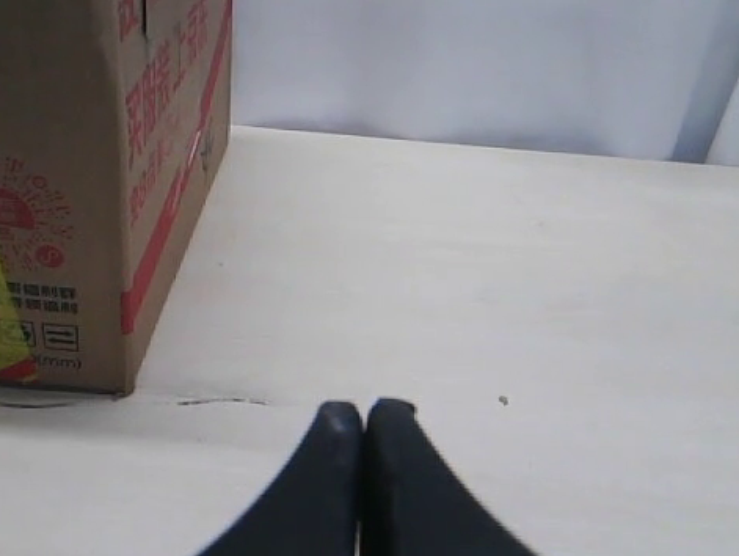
Which sits closer to the camera, the taped box @ (18, 167) or the spot at pixel (245, 123), in this frame?
taped box @ (18, 167)
Compared with the spot at pixel (628, 198), is the spot at pixel (131, 376) closer to the camera?
Yes.
Which of the spot at pixel (438, 417) and the spot at pixel (19, 165) is at the greater distance from the camera?
spot at pixel (438, 417)
